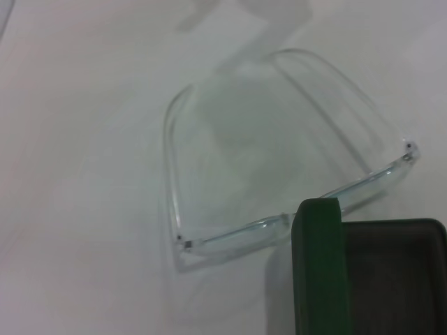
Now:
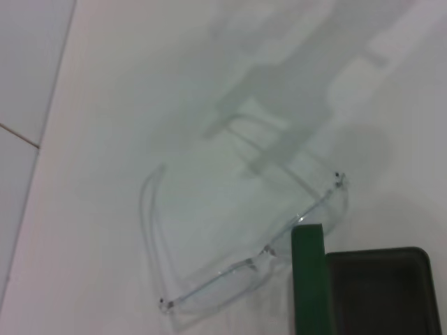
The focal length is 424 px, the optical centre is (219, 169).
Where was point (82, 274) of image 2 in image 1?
[52, 122]
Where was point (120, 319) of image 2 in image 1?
[90, 164]
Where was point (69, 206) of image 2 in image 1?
[42, 57]
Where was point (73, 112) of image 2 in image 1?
out of view
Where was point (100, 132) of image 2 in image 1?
out of view
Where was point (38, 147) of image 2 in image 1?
out of view
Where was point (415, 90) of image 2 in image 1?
out of view
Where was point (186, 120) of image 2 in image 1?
out of view
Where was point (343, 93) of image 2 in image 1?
out of view
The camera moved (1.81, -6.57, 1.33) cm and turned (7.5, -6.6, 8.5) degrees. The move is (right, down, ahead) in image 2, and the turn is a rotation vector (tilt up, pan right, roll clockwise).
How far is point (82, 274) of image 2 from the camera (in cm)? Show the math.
Match in image 1: (52, 122)
Lens distortion: small
Without the rotation = (52, 122) rotated by (-7.5, 6.6, -8.5) degrees = (106, 199)
Shift in y = 199 - 274 = -75 px
Pixels from centre = 199 - 169 = 30 px
Depth = (focal length * move down - pixels from centre * move ahead) / shift = (424 * (-6.57) - 30 * 1.33) / (-75) = (-2785.68 - 39.9) / (-75) = -2825.58 / (-75) = 37.7 cm
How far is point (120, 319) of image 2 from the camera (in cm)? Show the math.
Match in image 1: (90, 164)
Lens distortion: small
Without the rotation = (90, 164) rotated by (-7.5, 6.6, -8.5) degrees = (145, 234)
Shift in y = 234 - 319 = -85 px
Pixels from centre = 234 - 169 = 65 px
Depth = (focal length * move down - pixels from centre * move ahead) / shift = (424 * (-6.57) - 65 * 1.33) / (-85) = (-2785.68 - 86.45) / (-85) = -2872.13 / (-85) = 33.8 cm
